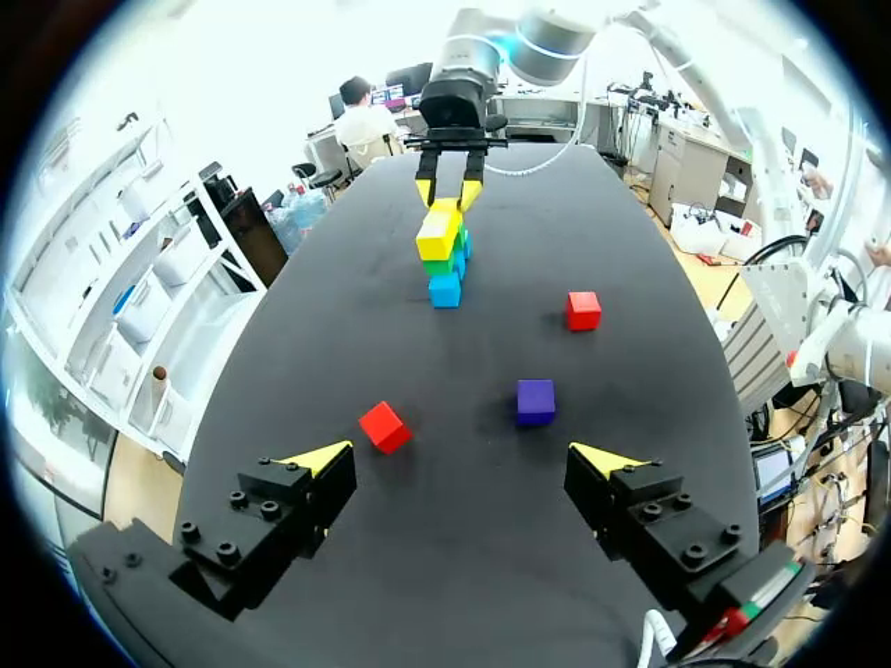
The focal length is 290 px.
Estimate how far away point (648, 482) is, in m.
0.061
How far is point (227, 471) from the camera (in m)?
0.243
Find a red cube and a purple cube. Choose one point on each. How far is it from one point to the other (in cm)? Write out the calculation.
Red cube: at (382, 423), depth: about 23.7 cm
Purple cube: at (536, 404), depth: about 22.9 cm
Gap in the image plane: about 13.0 cm
Depth gap = 23.7 - 22.9 = 0.8 cm
Distance = sqrt(gap in the image plane^2 + depth gap^2) = sqrt(13.0^2 + 0.8^2) = 13.0 cm
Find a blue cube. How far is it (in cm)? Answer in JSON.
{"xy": [443, 285], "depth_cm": 32.5}
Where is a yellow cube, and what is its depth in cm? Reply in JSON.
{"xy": [435, 240], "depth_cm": 28.9}
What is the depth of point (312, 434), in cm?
26.7
